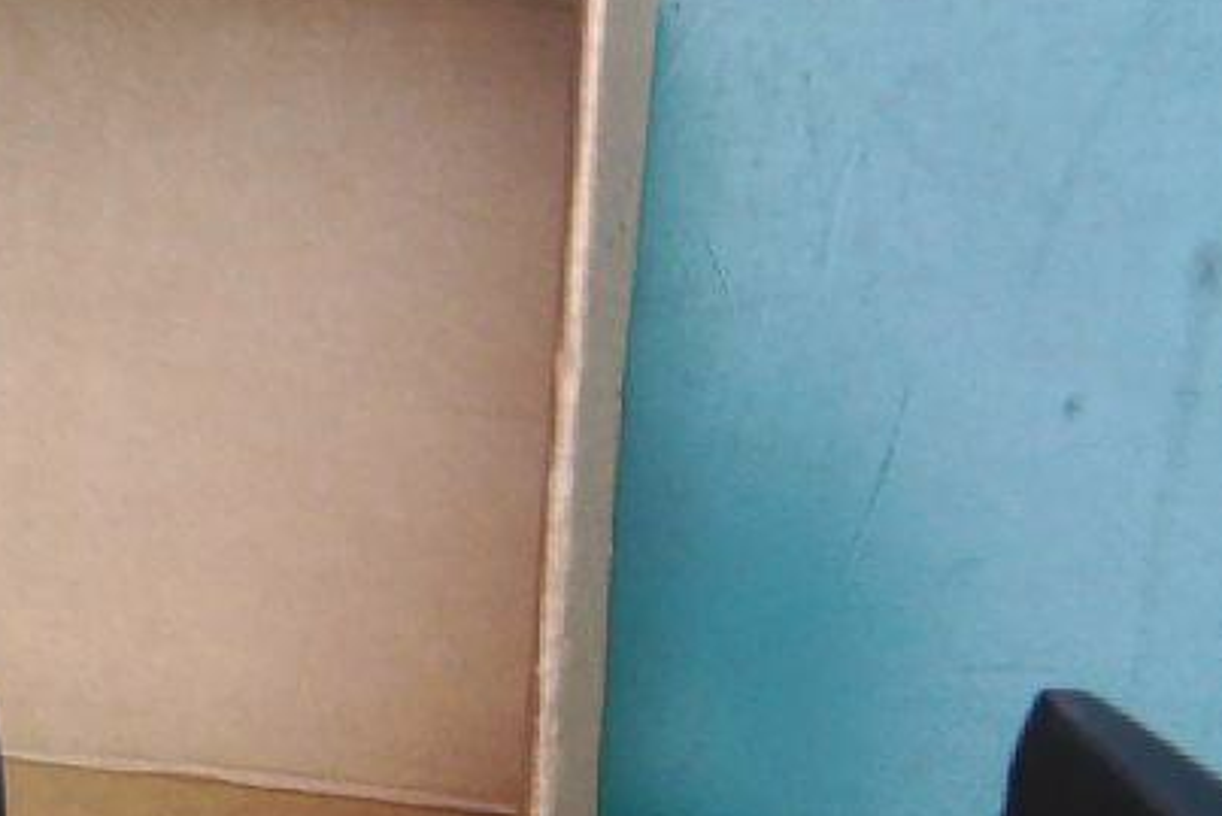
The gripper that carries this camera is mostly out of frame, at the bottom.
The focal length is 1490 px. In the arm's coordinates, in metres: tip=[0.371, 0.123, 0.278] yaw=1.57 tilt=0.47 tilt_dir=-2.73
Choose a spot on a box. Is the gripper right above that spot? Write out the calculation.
Box: at (83, 207)
Spot straight below the gripper: (670, 612)
Error right in the picture ≈ -0.130 m
Error up in the picture ≈ 0.086 m
Picture right, in the arm's axes = (cos(yaw), sin(yaw)) = (cos(1.57), sin(1.57)) = (0.001, 1.000)
Picture up, in the arm's axes = (-sin(yaw), cos(yaw)) = (-1.000, 0.001)
Move = error right · picture right + error up · picture up = -0.130 · (0.001, 1.000) + 0.086 · (-1.000, 0.001) = (-0.086, -0.130) m
Target = tip + move = (0.371, 0.123) + (-0.086, -0.130) = (0.285, -0.007) m
Length of the move = √((-0.086)² + (-0.130)²) = 0.156 m
Lined up (within 0.02 m)? 0.156 ≥ 0.02, so no
